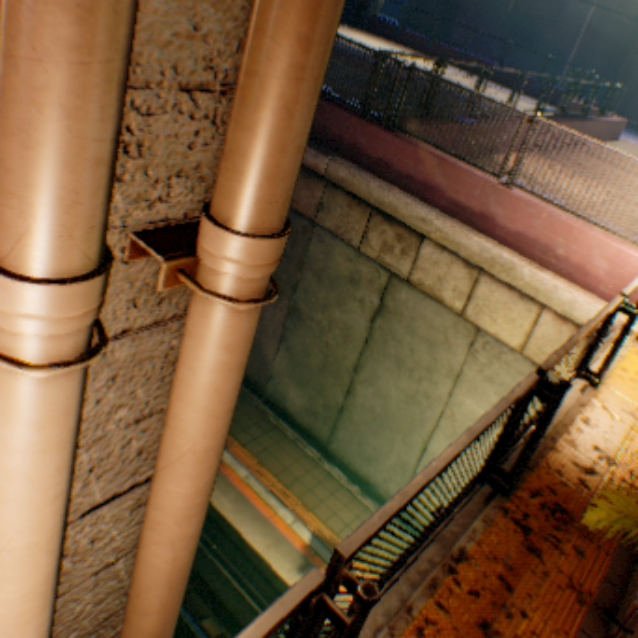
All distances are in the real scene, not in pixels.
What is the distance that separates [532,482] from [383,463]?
7.55 metres

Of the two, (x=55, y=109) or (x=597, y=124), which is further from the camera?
(x=597, y=124)

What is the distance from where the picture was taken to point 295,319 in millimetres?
13235

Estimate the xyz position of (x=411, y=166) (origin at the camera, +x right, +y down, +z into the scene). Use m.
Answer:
(1.69, -2.78, 10.46)

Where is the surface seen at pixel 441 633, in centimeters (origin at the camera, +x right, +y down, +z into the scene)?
(78, 191, 393)

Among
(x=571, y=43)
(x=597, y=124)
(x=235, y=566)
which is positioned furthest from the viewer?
(x=571, y=43)

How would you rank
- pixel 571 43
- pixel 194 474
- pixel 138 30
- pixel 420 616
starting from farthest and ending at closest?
pixel 571 43, pixel 420 616, pixel 194 474, pixel 138 30

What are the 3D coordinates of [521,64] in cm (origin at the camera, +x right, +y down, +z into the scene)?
(1429, -1795, 3915)

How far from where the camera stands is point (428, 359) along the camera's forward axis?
36.7ft

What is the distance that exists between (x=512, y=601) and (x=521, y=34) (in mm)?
42612

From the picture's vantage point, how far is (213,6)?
4.85 feet

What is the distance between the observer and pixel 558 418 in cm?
631

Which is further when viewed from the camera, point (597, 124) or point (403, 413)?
point (597, 124)

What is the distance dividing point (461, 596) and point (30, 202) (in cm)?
399

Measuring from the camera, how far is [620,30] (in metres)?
36.4

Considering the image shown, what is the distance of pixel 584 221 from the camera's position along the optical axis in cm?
881

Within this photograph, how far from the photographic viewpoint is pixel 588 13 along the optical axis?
35.5m

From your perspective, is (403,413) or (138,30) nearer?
(138,30)

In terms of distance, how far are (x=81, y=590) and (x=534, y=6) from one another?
146ft

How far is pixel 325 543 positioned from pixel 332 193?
669 cm

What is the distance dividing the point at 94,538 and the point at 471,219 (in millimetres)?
8673

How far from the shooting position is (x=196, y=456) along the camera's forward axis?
1.96 metres

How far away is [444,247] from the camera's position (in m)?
10.2
